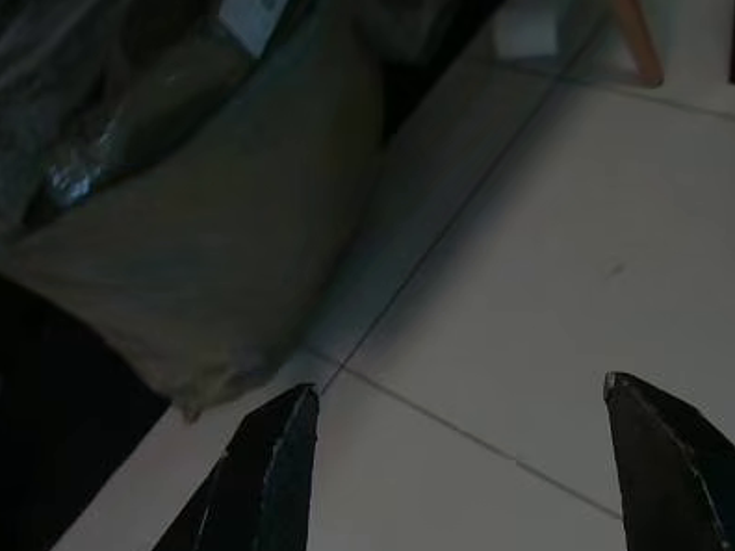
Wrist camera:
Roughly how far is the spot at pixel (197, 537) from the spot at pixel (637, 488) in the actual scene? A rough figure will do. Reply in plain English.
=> The distance of the spot at pixel (197, 537) from the spot at pixel (637, 488) is about 2 inches.
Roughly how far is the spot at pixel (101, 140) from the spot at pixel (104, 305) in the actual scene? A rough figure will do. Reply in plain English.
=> The distance of the spot at pixel (101, 140) from the spot at pixel (104, 305) is about 8 inches.
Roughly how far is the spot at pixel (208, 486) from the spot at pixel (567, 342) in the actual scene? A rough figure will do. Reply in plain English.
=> The distance of the spot at pixel (208, 486) from the spot at pixel (567, 342) is about 31 inches.
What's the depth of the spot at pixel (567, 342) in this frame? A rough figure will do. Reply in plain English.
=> The spot at pixel (567, 342) is at a depth of 33 inches.
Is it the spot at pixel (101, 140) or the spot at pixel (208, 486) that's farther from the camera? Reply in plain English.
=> Comparing the spot at pixel (101, 140) with the spot at pixel (208, 486), the object at greater depth is the spot at pixel (101, 140).
